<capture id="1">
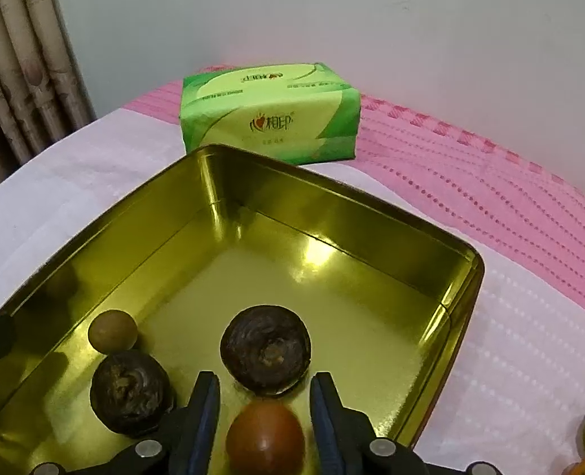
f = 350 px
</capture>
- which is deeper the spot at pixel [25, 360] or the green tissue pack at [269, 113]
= green tissue pack at [269, 113]
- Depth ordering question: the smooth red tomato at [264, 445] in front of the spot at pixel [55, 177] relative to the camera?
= yes
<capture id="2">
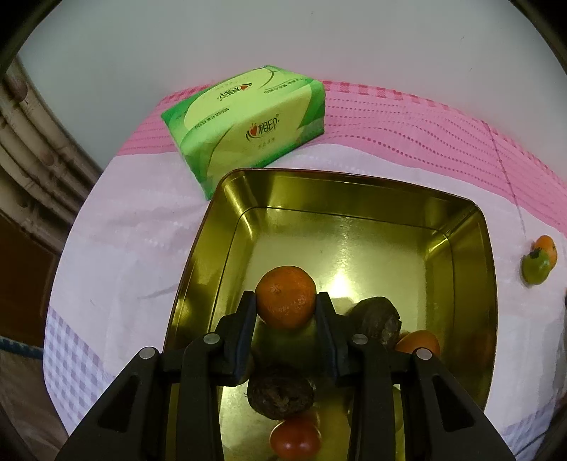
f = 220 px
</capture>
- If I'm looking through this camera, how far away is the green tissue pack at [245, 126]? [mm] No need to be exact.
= 146
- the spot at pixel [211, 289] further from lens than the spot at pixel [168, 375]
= yes
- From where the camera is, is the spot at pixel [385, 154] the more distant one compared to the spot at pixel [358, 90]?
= no
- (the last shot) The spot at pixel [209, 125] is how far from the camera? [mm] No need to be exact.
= 138
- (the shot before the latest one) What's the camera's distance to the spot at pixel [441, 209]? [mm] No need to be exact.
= 232
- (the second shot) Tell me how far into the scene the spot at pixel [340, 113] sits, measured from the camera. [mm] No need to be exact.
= 217
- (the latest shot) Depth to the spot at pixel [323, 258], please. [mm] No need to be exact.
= 149
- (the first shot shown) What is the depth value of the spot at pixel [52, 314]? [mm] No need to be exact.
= 152
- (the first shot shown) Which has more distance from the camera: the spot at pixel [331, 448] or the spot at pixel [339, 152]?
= spot at pixel [339, 152]
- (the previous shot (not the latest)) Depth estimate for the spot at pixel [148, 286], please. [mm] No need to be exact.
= 189
